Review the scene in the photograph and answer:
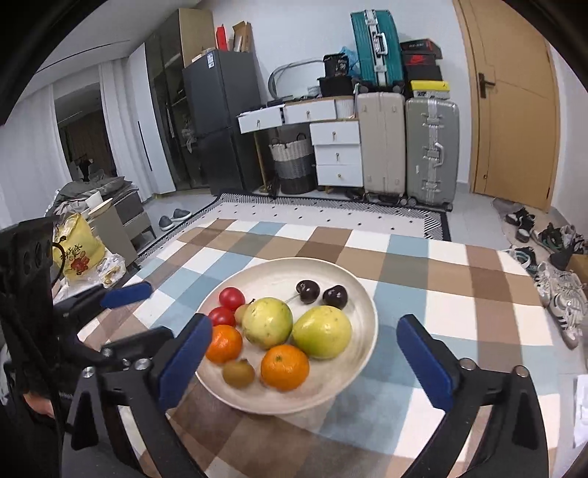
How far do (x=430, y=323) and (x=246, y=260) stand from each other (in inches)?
12.59

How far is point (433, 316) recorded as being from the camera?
24.5cm

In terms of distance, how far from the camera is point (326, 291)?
273 mm

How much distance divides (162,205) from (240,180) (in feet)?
4.962

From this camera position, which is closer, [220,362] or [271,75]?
[220,362]

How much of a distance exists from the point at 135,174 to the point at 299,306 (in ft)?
13.690

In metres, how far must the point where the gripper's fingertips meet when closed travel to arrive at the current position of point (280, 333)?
0.105

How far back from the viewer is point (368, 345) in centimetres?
21.0

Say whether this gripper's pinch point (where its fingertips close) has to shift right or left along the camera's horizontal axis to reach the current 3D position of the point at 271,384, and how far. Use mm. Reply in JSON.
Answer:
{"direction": "left", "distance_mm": 33}

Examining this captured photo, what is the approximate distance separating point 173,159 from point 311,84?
2202 mm

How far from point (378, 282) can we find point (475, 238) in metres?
1.348

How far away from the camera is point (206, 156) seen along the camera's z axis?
85.80 inches

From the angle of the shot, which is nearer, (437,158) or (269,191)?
(437,158)

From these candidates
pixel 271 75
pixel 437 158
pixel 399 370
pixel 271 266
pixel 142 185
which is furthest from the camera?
pixel 142 185

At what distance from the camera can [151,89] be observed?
2.009 m

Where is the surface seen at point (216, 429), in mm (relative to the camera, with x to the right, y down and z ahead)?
(-92, 181, 167)

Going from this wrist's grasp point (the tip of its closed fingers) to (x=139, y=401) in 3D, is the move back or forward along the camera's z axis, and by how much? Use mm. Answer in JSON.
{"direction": "back", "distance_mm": 85}

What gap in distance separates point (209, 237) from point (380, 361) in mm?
453

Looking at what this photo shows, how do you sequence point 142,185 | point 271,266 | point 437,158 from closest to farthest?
point 271,266, point 437,158, point 142,185

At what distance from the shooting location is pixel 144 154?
2.798 meters

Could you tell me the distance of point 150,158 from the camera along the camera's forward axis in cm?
280.8

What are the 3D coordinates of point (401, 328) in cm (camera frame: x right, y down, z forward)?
(5.0, 3.8, 10.5)

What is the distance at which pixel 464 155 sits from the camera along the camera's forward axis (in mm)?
1558

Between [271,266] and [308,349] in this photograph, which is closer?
[308,349]

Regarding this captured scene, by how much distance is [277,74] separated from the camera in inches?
68.62

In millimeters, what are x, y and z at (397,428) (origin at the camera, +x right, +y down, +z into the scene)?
(86, 162, 150)

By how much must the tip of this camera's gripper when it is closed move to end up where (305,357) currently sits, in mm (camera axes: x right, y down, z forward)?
(-1, 62, 72)
